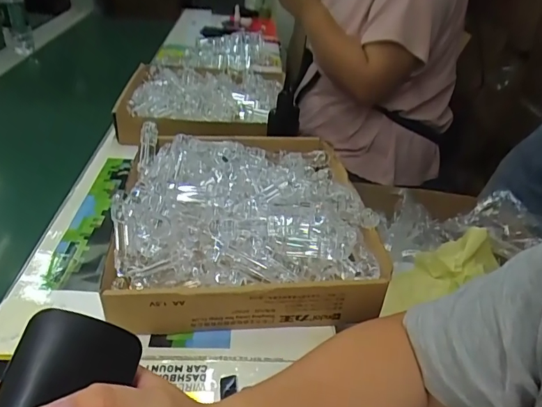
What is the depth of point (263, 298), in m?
0.501
